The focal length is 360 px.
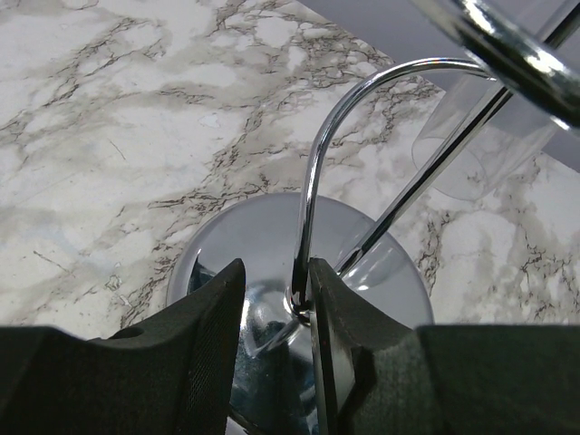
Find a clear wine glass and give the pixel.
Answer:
(477, 139)

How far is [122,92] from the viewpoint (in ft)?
0.85

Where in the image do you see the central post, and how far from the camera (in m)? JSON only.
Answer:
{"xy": [301, 272], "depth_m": 0.137}

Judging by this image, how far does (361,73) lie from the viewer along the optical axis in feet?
1.13

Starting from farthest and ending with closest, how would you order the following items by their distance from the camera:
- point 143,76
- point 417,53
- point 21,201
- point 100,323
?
point 417,53
point 143,76
point 21,201
point 100,323

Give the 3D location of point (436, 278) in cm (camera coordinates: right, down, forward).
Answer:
(9.5, 3.7, 23.5)

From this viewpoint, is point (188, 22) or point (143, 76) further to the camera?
point (188, 22)

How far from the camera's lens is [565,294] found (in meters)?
0.26

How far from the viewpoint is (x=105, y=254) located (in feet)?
0.63

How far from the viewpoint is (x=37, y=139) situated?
22.1 centimetres

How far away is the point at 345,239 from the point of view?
8.25 inches

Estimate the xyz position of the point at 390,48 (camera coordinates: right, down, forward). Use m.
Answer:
(0.111, -0.199, 0.404)

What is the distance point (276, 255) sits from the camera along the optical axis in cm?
19.2

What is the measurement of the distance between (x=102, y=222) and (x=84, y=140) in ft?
0.22

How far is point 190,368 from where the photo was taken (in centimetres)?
6.5

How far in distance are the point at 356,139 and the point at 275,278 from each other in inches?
6.17

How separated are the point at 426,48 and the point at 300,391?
1.240ft

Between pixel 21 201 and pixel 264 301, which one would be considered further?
pixel 21 201

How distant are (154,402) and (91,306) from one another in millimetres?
146
